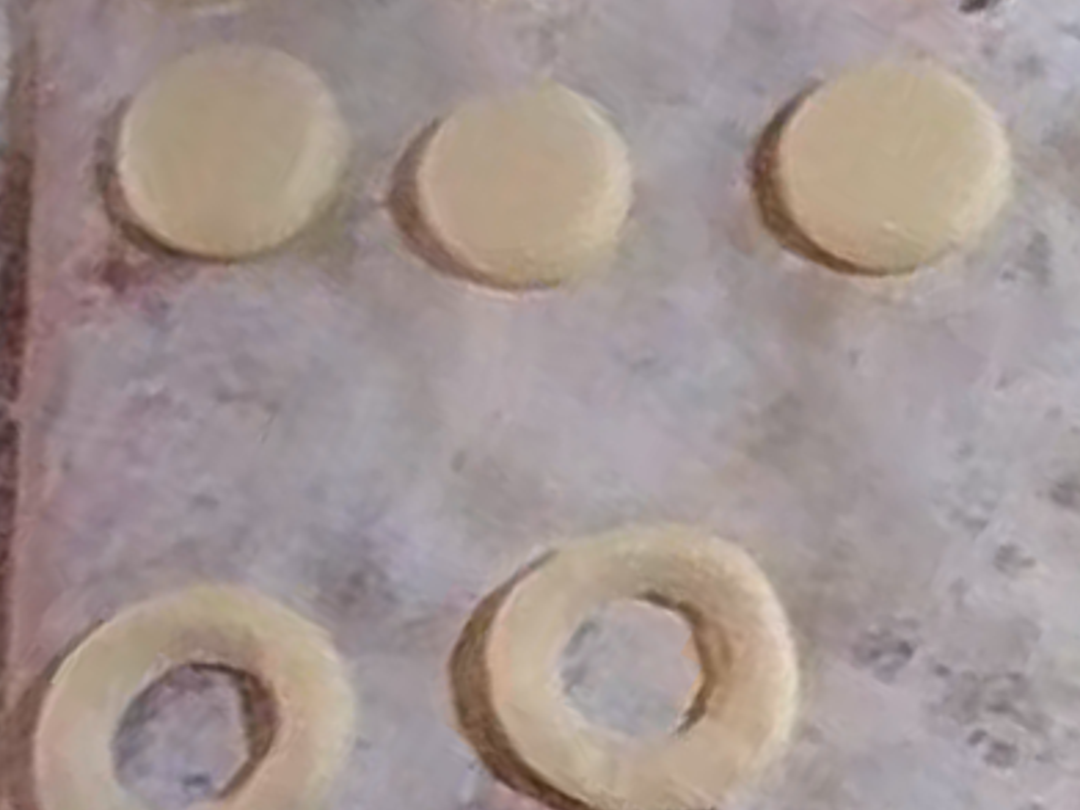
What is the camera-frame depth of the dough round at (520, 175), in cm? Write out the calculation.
Edge pixels: (406, 187), (633, 187)
True size parallel to the image plane ~ 6.3 cm
Size in the image = 633 - 406 = 227 px
Focal length ~ 1970 px
Distance = focal length * true size / size in the image = 1970 * 6.3 / 227 = 54.7 cm
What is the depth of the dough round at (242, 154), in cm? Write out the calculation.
Edge pixels: (109, 152), (348, 152)
True size parallel to the image plane ~ 6.7 cm
Size in the image = 348 - 109 = 239 px
Distance = focal length * true size / size in the image = 1970 * 6.7 / 239 = 55.2 cm
